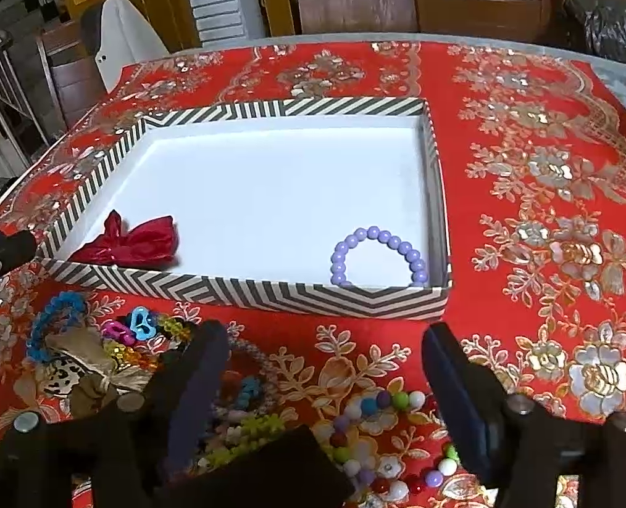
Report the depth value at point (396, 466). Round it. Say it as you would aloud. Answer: Seven inches.
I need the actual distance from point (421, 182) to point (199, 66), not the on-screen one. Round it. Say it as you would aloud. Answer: Twenty inches.
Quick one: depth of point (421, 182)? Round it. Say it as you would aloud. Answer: Twelve inches.
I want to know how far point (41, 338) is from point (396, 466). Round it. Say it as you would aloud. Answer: Eleven inches.
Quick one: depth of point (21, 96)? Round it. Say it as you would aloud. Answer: Sixty-five inches.
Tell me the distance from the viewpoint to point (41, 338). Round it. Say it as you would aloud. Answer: Ten inches.
